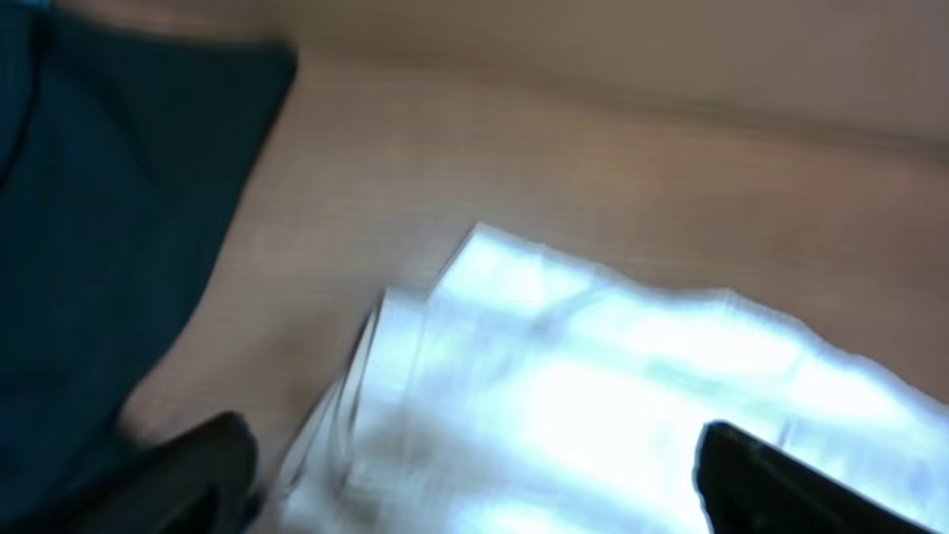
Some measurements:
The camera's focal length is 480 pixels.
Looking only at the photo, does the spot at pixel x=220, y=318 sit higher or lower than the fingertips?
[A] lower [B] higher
B
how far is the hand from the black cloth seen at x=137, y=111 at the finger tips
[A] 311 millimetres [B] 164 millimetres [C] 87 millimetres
A
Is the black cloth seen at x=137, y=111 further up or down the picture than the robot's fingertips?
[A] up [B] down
A
